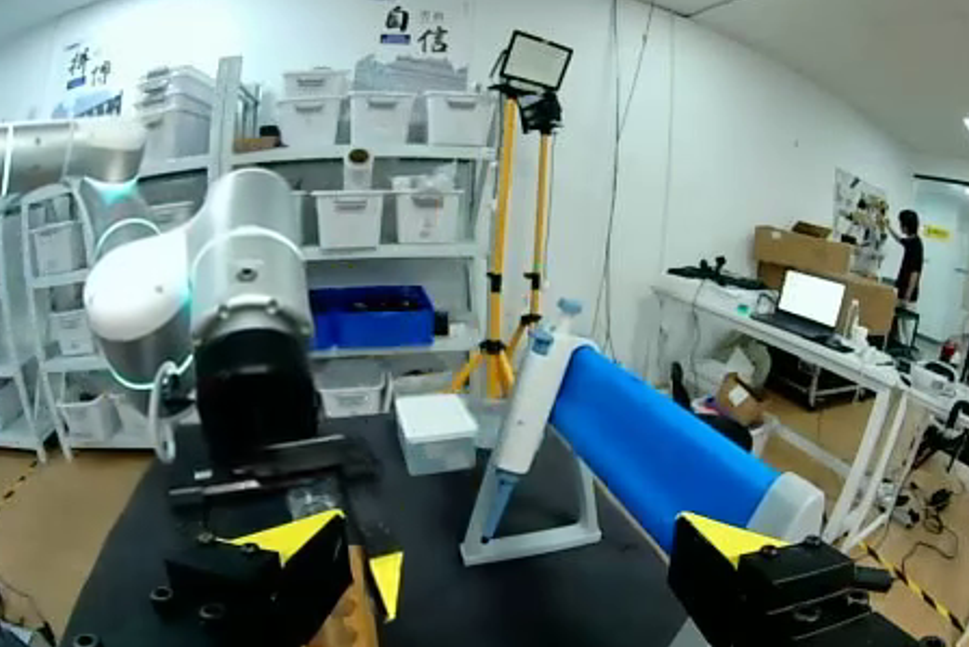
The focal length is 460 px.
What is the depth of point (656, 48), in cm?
232.5
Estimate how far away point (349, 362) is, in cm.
217.4
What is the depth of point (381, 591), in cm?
21.6
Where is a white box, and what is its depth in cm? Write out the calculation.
Pixel: (440, 427)
Endpoints: (401, 438), (478, 426)
Size in the image = √((478 − 401)² + (438 − 426)²) = 78 px
Actual size ≈ 11.0 cm
Depth = focal length × actual size ÷ size in the image = 460 × 11.0 ÷ 78 = 64.9 cm
